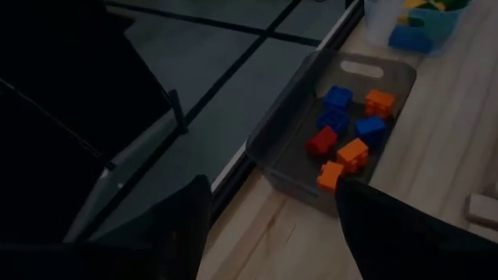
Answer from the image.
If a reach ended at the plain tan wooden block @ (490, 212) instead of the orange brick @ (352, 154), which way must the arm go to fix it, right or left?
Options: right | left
left
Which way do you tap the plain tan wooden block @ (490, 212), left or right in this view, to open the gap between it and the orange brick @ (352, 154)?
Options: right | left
right
